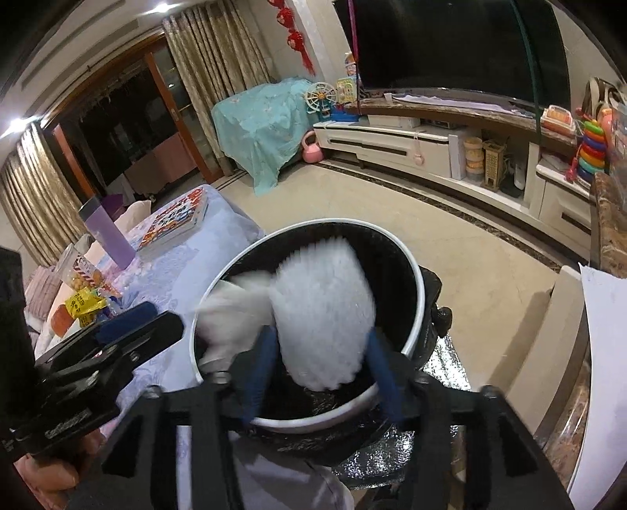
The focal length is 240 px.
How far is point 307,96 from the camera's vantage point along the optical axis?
150.0 cm

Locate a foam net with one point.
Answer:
(321,314)

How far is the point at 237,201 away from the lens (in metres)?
1.839

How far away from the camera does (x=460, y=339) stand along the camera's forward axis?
58.4cm

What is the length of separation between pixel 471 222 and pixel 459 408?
1.042 metres

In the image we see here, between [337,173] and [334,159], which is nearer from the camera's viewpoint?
[337,173]

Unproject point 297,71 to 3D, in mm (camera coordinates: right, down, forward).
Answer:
(-207, -1899, 1732)

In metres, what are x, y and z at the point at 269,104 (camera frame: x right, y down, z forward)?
(-0.407, -1.368, 1.638)

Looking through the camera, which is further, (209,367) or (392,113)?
(392,113)

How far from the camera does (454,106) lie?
737 mm

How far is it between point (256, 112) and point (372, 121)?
1.059 m

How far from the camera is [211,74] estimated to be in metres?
1.725

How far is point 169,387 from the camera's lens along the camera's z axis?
0.603 ft

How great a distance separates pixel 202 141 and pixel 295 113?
139.8cm

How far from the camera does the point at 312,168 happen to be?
70.26 inches

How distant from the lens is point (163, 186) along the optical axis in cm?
312.1

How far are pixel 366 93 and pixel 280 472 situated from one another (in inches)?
65.04

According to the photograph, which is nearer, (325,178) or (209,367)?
(209,367)
